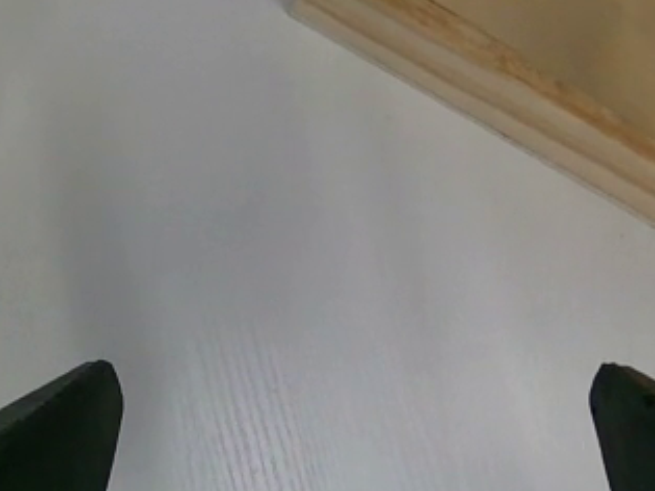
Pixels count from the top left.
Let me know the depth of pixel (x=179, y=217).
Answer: 0.365 metres
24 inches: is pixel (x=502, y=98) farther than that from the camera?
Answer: No
